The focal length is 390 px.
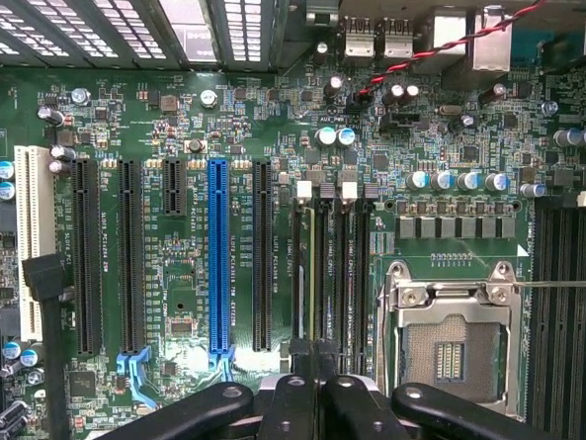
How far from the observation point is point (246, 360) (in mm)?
191

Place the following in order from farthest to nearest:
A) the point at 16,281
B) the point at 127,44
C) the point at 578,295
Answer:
the point at 578,295 > the point at 16,281 > the point at 127,44

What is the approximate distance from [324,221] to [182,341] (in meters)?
0.090

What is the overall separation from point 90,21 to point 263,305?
0.135 m

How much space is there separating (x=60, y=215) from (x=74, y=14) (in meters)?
0.092

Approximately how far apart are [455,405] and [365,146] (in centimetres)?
12.7

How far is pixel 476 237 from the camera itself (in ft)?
0.635

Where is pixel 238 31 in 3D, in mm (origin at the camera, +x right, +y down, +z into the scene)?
(-20, -69, 141)

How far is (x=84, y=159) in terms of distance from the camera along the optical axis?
0.560 ft

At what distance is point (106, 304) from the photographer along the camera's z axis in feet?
0.603

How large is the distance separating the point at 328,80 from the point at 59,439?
214 mm

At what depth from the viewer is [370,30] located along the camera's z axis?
0.173 meters

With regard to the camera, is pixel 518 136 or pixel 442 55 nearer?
pixel 442 55

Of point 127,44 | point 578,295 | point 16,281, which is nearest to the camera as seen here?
point 127,44

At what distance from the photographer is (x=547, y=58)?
0.193 m

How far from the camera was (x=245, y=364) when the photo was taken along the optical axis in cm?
19.1

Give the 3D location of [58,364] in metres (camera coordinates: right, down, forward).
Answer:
(-0.108, 0.067, 0.177)

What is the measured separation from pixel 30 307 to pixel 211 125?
11.5cm

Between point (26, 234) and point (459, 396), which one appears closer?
point (26, 234)

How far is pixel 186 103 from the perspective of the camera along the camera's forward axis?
0.600 ft

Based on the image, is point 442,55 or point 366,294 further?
point 366,294

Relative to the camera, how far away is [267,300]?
188 mm

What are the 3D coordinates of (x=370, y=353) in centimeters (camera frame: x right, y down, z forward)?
(3.9, 6.7, 19.5)
